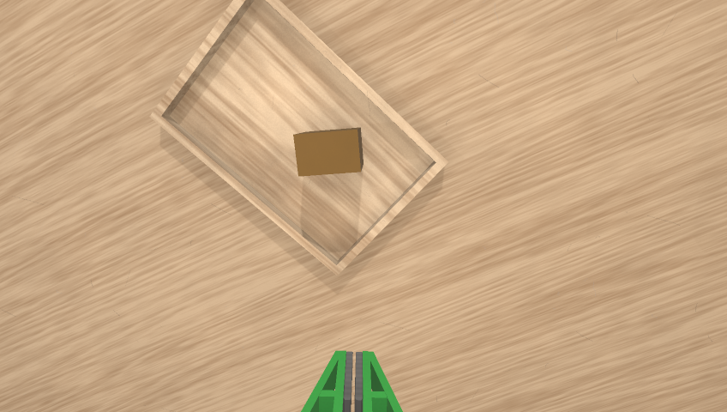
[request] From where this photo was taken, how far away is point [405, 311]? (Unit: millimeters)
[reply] About 285 mm
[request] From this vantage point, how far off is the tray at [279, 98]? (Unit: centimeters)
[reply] About 24.6 cm
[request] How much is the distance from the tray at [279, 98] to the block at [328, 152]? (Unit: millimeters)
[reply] About 64 mm
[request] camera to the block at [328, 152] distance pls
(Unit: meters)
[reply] About 0.215 m
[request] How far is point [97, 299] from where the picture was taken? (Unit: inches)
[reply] About 11.6 in
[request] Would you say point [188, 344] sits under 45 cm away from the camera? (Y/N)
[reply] Y
